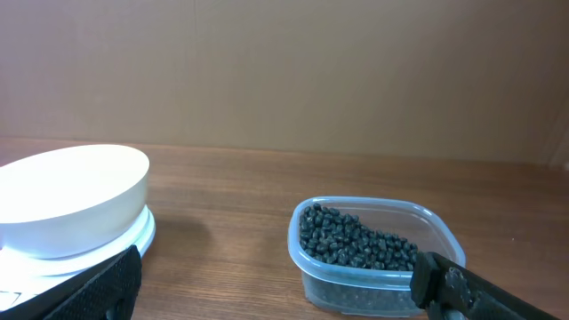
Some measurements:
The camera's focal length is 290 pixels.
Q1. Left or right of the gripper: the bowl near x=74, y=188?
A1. left

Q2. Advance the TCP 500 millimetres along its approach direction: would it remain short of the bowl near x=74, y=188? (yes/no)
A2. No

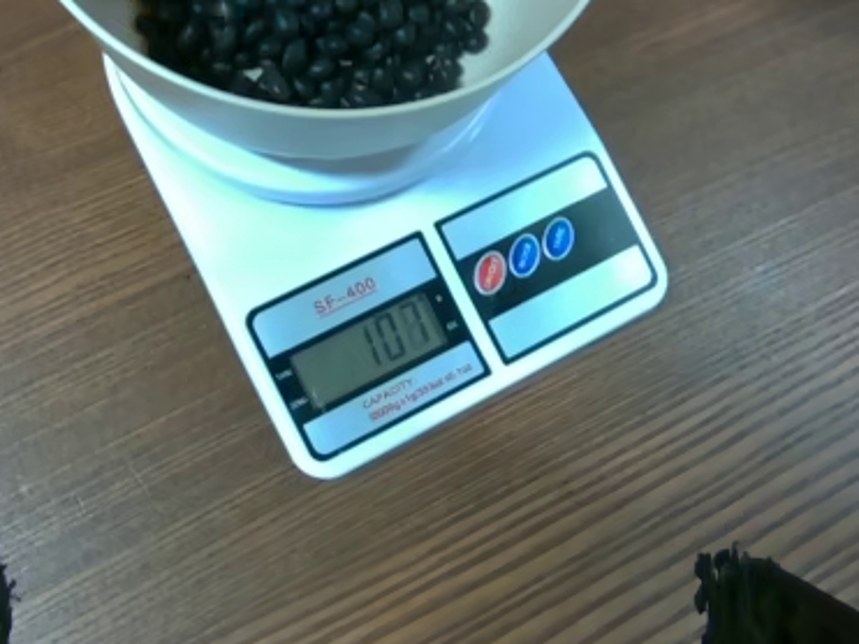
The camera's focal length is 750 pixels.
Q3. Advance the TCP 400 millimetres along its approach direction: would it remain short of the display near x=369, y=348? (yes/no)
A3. No

